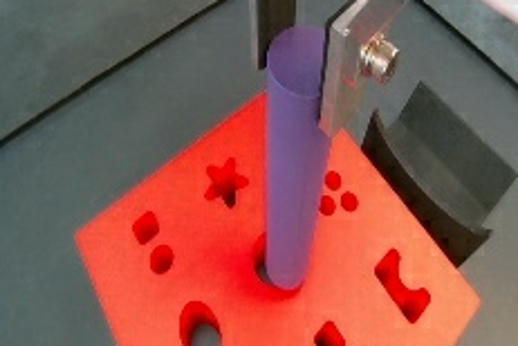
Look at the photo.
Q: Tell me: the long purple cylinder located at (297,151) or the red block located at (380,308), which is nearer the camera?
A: That's the long purple cylinder.
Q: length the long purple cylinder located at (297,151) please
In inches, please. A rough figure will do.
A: That's around 6 in.
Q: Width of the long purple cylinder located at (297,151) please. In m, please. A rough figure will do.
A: That'd be about 0.03 m.
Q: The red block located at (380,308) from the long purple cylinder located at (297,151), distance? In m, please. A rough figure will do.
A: Approximately 0.14 m.
